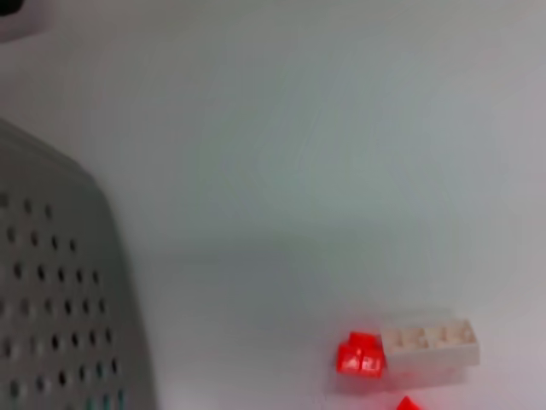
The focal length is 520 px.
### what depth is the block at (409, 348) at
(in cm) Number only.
17.8

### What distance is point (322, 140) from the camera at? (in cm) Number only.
20.9

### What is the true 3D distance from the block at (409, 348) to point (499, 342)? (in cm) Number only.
3.5

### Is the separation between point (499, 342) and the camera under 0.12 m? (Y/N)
N.

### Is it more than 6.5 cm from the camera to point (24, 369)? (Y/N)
Y.

